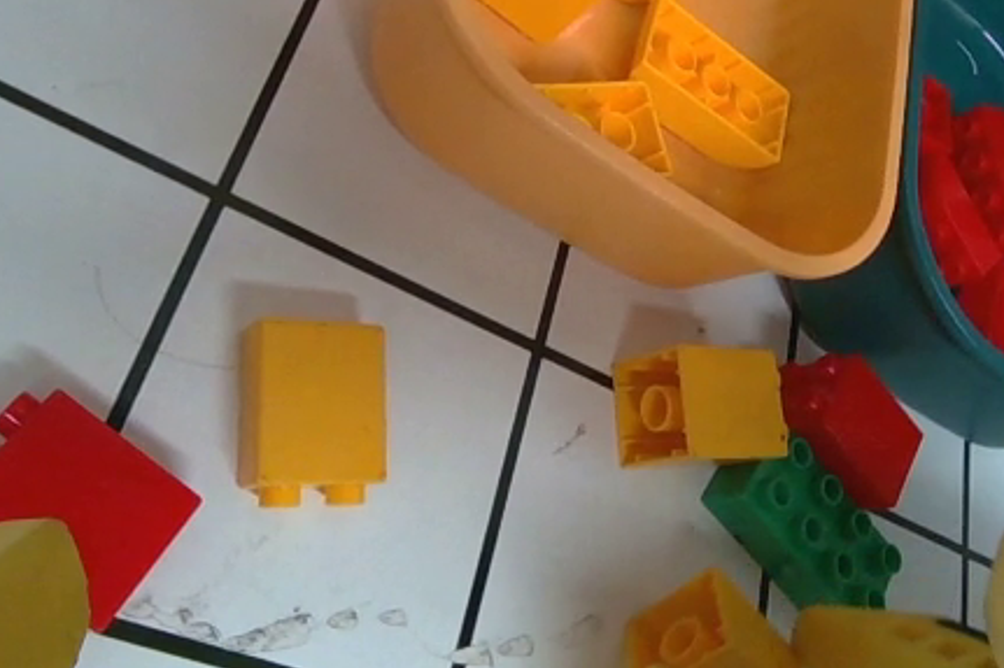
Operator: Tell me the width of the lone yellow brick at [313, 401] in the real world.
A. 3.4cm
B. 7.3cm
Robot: A.
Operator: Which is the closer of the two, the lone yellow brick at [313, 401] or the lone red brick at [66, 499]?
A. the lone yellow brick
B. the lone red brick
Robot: B.
